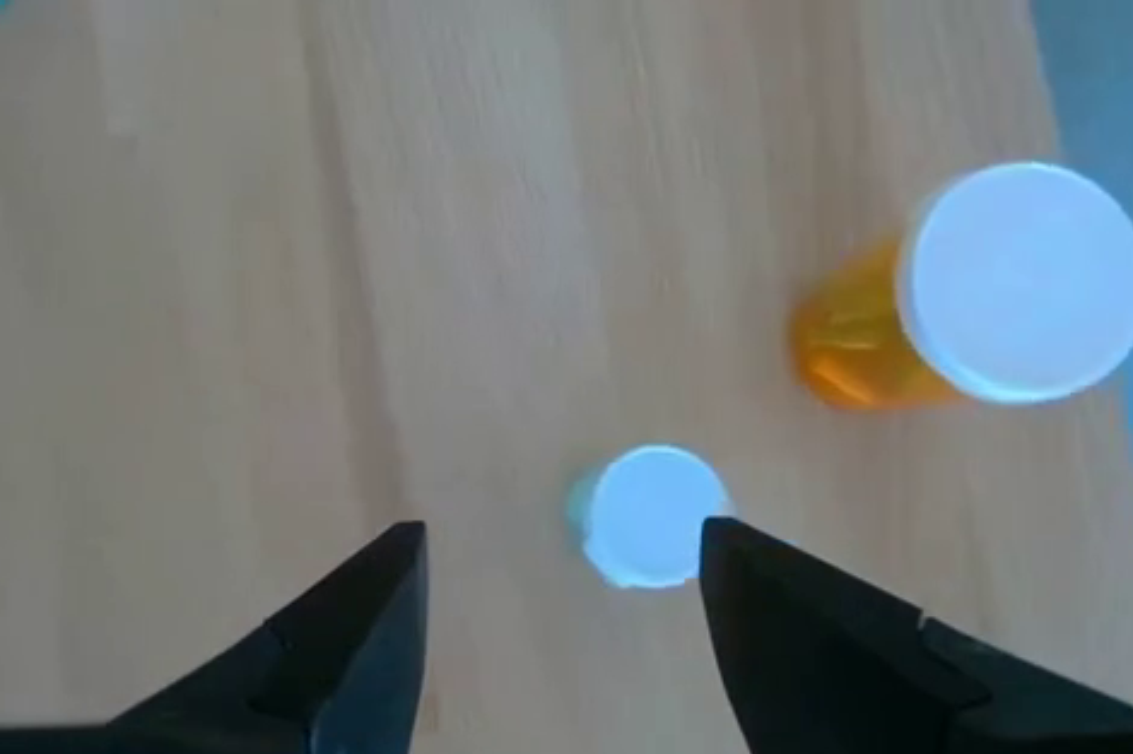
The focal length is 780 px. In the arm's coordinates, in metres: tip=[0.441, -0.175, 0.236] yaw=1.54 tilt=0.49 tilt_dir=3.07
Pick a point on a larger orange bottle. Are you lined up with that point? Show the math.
Larger orange bottle: at (975, 299)
Going straight down, the gripper lands at: (518, 548)
Error right in the image ≈ 0.079 m
Error up in the image ≈ 0.045 m
Image right, in the arm's axes = (cos(yaw), sin(yaw)) = (cos(1.54), sin(1.54)) = (0.031, 1.000)
Image up, in the arm's axes = (-sin(yaw), cos(yaw)) = (-1.000, 0.031)
Move = error right × image right + error up × image up = 0.079 × (0.031, 1.000) + 0.045 × (-1.000, 0.031) = (-0.043, 0.080) m
New position = tip + move = (0.441, -0.175) + (-0.043, 0.080) = (0.398, -0.095) m
Length of the move = √((-0.043)² + 0.080²) = 0.091 m
Lined up (within 0.02 m)? 0.091 ≥ 0.02, so no
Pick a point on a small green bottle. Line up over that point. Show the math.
Small green bottle: at (642, 516)
Going straight down, the gripper lands at: (518, 548)
Error right in the image ≈ 0.019 m
Error up in the image ≈ 0.007 m
Image right, in the arm's axes = (cos(yaw), sin(yaw)) = (cos(1.54), sin(1.54)) = (0.031, 1.000)
Image up, in the arm's axes = (-sin(yaw), cos(yaw)) = (-1.000, 0.031)
Move = error right × image right + error up × image up = 0.019 × (0.031, 1.000) + 0.007 × (-1.000, 0.031) = (-0.006, 0.019) m
New position = tip + move = (0.441, -0.175) + (-0.006, 0.019) = (0.435, -0.156) m
Length of the move = √((-0.006)² + 0.019²) = 0.01992 m
Already lined up (within 0.02 m)? 0.01992 < 0.02, so yes
